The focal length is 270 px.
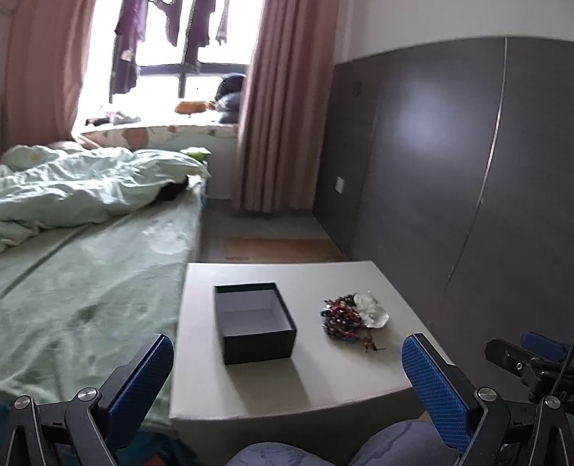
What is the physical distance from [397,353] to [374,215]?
96.8 centimetres

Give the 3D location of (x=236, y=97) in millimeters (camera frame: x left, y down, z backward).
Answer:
(357, -981, -1784)

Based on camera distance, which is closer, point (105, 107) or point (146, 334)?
point (146, 334)

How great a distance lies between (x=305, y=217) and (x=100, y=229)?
159.9cm

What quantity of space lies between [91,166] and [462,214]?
5.075ft

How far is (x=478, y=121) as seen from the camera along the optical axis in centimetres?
65.2

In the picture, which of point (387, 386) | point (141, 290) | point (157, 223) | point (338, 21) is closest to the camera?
point (387, 386)

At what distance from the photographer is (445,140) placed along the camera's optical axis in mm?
811

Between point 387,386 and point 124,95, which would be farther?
point 124,95

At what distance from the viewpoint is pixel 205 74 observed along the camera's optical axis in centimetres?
236.1

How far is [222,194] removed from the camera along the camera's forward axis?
199.8 cm

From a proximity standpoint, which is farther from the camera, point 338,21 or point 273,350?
point 338,21

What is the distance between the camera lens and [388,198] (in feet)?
3.856

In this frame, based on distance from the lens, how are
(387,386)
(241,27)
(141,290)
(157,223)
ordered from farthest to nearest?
1. (241,27)
2. (157,223)
3. (141,290)
4. (387,386)

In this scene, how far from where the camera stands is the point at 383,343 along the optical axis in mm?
414

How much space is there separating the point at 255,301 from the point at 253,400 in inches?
7.17

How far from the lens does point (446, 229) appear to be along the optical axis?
0.819 metres

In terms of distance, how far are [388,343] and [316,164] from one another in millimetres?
1675

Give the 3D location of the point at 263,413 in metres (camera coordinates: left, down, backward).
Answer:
(0.029, 0.218, -0.280)

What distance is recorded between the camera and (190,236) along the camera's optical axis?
2.406 ft

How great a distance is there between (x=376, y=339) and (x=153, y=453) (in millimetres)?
398

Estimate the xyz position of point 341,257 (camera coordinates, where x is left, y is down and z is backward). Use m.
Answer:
(-0.319, 0.142, -1.587)

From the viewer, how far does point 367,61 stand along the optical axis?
128.8 cm
